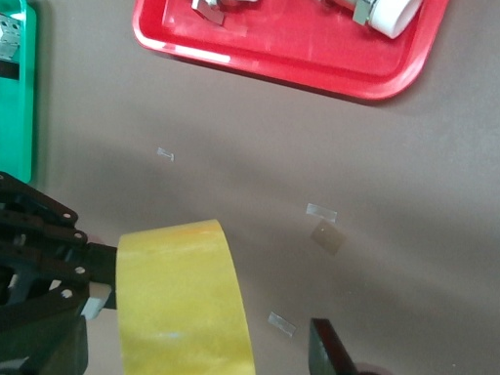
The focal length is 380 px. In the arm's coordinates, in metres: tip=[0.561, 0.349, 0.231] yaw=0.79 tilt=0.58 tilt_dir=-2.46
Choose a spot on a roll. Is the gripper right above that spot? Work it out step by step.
Roll: at (190, 329)
Going straight down, the gripper lands at: (202, 326)
Offset right in the picture ≈ -0.004 m
Offset up in the picture ≈ -0.001 m
Picture right, in the arm's axes = (cos(yaw), sin(yaw)) = (cos(0.79), sin(0.79)) = (0.704, 0.710)
Picture up, in the arm's axes = (-sin(yaw), cos(yaw)) = (-0.710, 0.704)
Move = offset right · picture right + offset up · picture up = -0.004 · (0.704, 0.710) + (-0.001) · (-0.710, 0.704) = (-0.002, -0.004) m
Target = tip + move = (0.561, 0.349) + (-0.002, -0.004) = (0.559, 0.345) m
Length of the move = √((-0.002)² + (-0.004)²) = 0.004 m
Lined up (within 0.02 m)? 0.004 < 0.02, so yes
